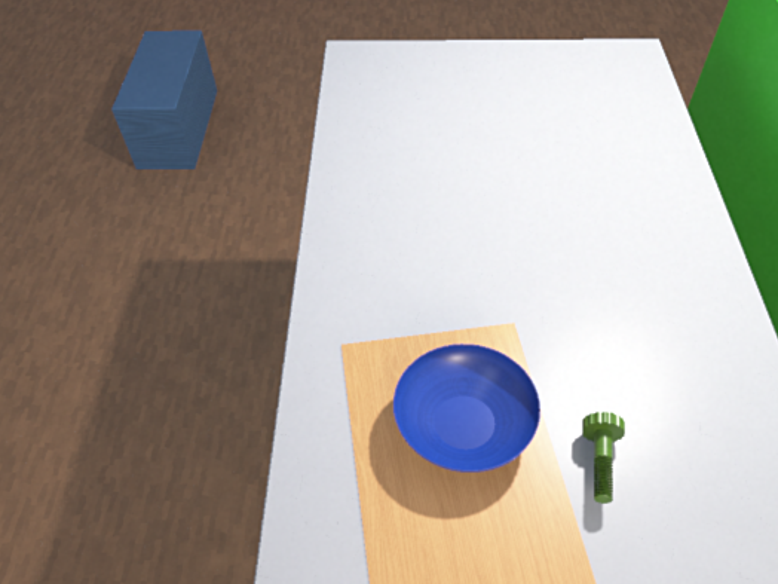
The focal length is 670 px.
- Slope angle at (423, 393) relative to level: 33 degrees
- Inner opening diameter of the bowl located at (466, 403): 0.16 m
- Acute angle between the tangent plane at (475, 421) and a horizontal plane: 0 degrees
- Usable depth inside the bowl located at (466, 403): 0.04 m
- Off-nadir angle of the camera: 41 degrees
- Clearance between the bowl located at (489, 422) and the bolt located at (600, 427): 0.05 m
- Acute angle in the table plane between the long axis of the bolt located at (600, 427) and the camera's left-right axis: 79 degrees
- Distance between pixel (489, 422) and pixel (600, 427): 0.12 m
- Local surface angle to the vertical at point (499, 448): 58 degrees
